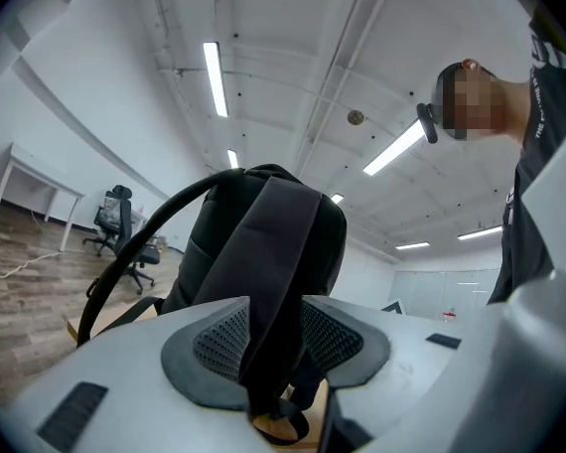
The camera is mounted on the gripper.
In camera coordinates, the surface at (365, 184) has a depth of 3604 millimeters.
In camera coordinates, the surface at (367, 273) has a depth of 5164 millimeters.
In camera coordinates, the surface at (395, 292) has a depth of 4741 millimeters.
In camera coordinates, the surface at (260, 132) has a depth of 3065 millimeters.
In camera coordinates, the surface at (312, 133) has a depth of 2739 millimeters.
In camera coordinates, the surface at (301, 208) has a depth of 184 millimeters.
